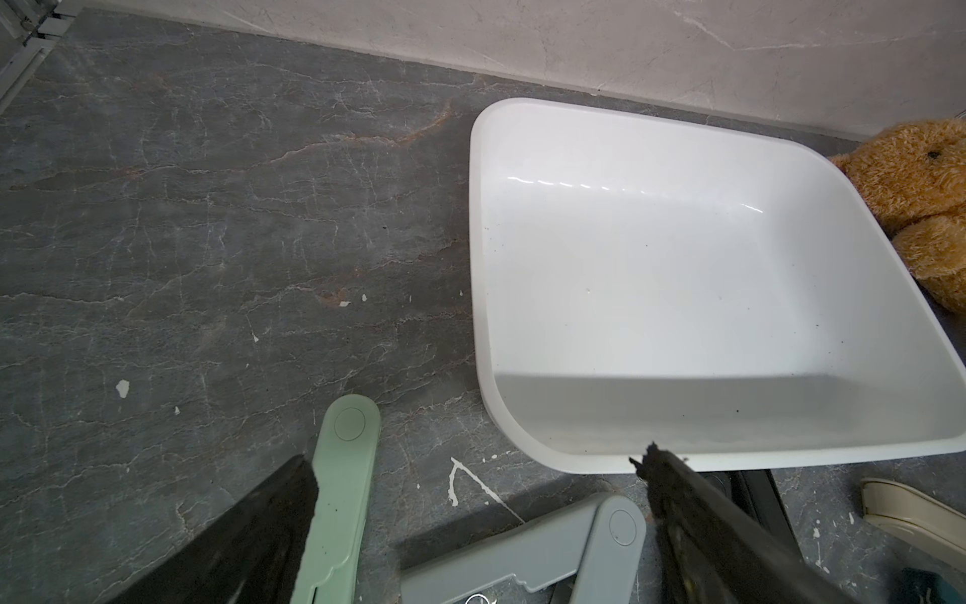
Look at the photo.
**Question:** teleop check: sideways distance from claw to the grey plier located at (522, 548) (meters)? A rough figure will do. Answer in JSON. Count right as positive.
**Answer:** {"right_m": 0.02}

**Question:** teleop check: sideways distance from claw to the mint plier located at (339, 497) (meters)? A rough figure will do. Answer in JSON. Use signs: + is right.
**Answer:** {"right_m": -0.07}

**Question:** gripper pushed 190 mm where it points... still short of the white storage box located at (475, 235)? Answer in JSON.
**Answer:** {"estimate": false}

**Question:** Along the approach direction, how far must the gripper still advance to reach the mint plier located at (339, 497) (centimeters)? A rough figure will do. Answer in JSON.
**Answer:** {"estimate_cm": 5}

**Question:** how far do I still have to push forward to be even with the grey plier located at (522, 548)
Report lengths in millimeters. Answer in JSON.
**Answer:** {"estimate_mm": 43}

